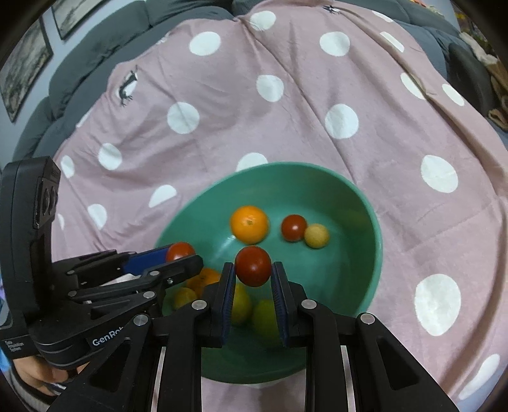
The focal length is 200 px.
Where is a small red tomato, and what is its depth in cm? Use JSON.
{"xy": [253, 263], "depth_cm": 11.6}
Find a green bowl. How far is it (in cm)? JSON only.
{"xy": [339, 275], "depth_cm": 16.9}
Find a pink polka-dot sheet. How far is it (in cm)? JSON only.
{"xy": [334, 87], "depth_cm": 28.6}
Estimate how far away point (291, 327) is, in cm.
6.9
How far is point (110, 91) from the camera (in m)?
0.305
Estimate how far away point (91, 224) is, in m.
0.371
